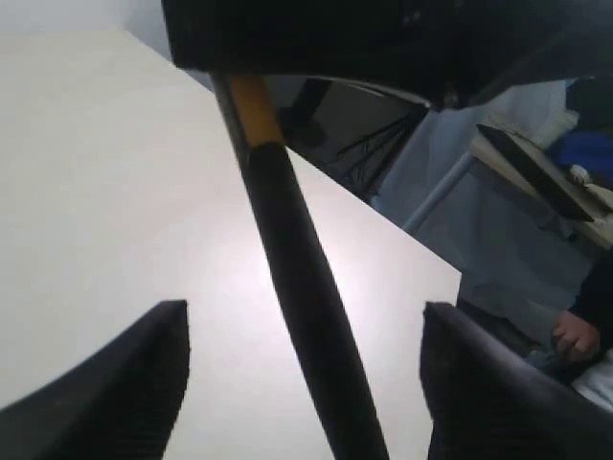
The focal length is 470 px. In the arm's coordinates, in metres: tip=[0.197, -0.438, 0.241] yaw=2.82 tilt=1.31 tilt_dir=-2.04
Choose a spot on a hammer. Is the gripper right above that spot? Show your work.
Hammer: at (297, 267)
Spot straight below the gripper: below the picture
Gap right in the picture: about -0.018 m
Gap up in the picture: about -0.008 m (as if seen from straight overhead; perspective puts the point's pixel above the landing spot)
Picture right, in the arm's axes = (cos(yaw), sin(yaw)) = (cos(2.82), sin(2.82)) = (-0.949, 0.316)
Picture up, in the arm's axes = (-sin(yaw), cos(yaw)) = (-0.316, -0.949)
Move = gap right * picture right + gap up * picture up = -0.018 * (-0.949, 0.316) + (-0.008) * (-0.316, -0.949) = (0.020, 0.002) m
Goal = tip + move = (0.197, -0.438) + (0.020, 0.002) = (0.217, -0.436) m
Distance to move = sqrt(0.020^2 + 0.002^2) = 0.02010 m
Lined up (within 0.02 m)? 0.02010 >= 0.02, so no
